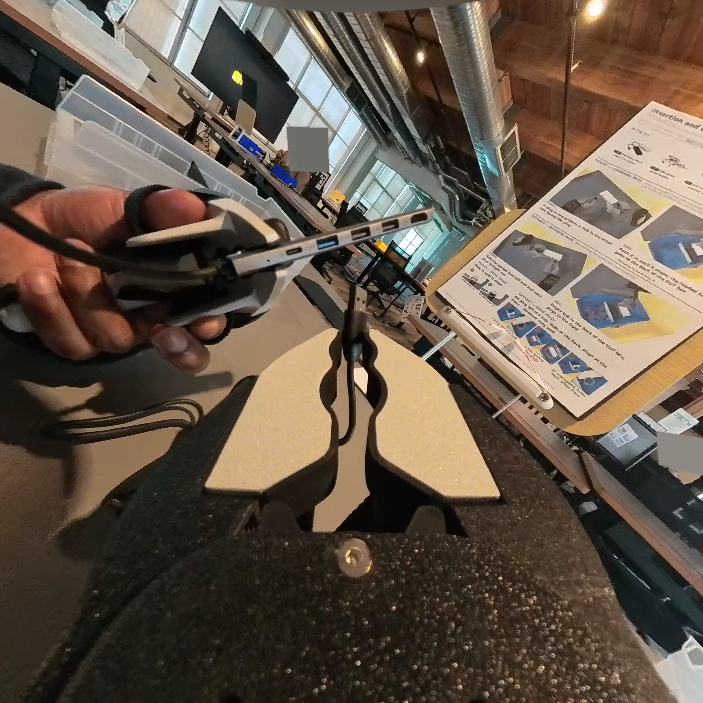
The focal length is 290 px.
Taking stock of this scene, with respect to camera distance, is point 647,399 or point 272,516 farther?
point 647,399

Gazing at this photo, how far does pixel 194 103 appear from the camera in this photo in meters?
3.60

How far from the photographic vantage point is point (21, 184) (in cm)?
17.2

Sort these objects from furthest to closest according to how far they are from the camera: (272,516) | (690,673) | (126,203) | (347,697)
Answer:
(690,673) → (126,203) → (272,516) → (347,697)

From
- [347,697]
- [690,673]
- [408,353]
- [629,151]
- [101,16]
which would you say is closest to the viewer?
[347,697]

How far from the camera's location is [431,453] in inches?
2.88

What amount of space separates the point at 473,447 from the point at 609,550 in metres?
2.26

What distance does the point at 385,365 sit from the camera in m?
0.10

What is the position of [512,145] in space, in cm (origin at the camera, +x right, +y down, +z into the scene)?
(208.0, -266.3, 381.3)

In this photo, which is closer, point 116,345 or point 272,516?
point 272,516

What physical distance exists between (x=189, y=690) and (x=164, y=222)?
182mm

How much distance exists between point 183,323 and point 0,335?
0.13 metres

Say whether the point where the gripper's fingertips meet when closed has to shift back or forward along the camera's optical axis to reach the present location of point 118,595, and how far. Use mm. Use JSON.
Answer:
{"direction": "back", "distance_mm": 97}

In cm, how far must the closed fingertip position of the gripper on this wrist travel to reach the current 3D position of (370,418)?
6.7

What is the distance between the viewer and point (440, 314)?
509mm

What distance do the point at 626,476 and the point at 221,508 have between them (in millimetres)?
2725

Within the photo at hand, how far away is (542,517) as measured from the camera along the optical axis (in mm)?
61

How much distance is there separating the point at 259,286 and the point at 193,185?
0.25 m

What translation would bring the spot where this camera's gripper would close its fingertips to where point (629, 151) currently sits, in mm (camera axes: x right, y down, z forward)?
(433, -304, 315)

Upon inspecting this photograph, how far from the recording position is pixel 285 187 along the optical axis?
2869 mm

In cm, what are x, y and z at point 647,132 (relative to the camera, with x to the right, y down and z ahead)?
(45.8, -33.9, 45.7)

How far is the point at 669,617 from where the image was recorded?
1405 mm

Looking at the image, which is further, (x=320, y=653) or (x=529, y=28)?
(x=529, y=28)

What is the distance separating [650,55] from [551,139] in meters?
1.44

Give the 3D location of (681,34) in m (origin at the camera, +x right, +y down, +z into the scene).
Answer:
(2.558, -2.459, 2.288)

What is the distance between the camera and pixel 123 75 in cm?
133.9

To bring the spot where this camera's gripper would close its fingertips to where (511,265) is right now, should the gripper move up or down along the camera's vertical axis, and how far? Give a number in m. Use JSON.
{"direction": "up", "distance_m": 0.134}
